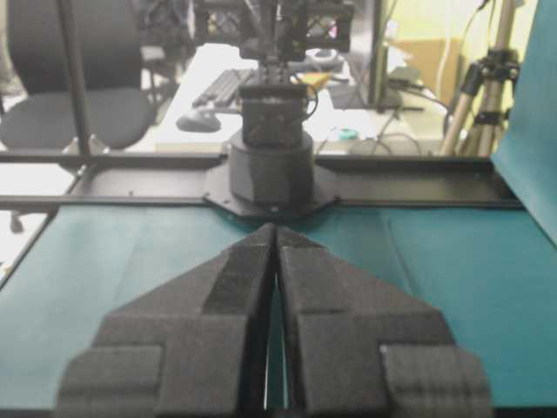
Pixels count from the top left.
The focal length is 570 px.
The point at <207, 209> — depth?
Approximately 74.5 centimeters.

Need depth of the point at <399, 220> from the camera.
Approximately 75.1 centimeters.

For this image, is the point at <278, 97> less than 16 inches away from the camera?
No.

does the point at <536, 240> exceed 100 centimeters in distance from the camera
No.

